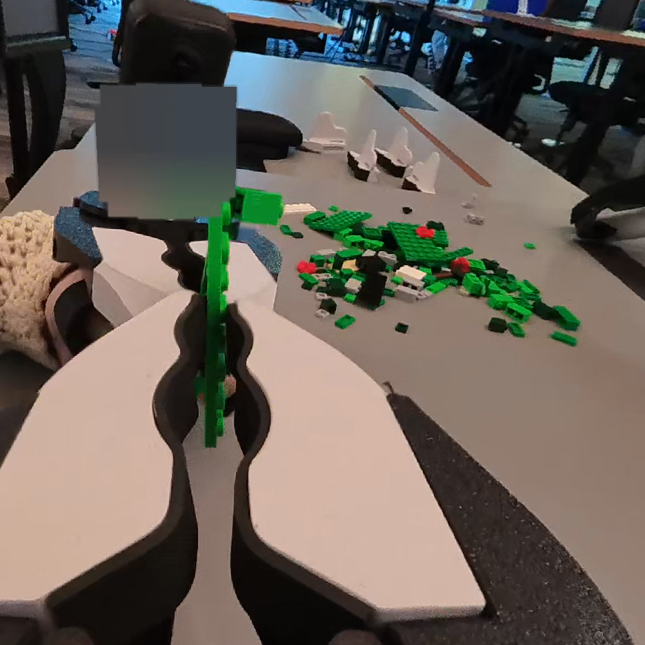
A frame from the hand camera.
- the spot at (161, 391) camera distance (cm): 9.1
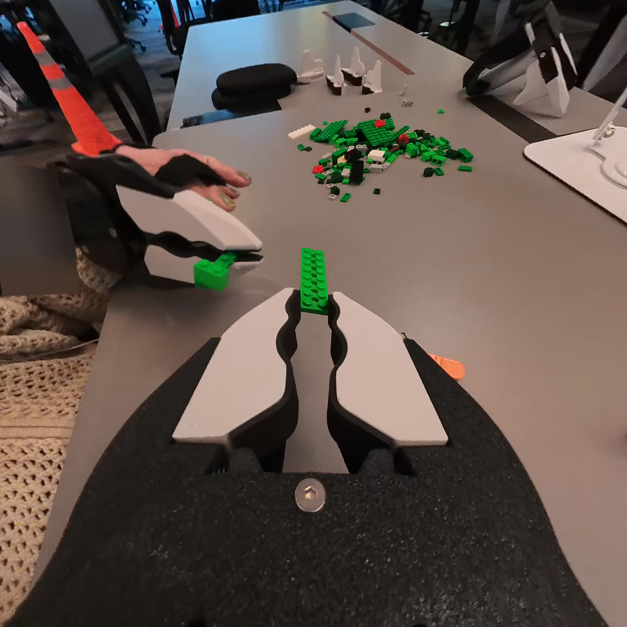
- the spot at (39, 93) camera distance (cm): 262.9
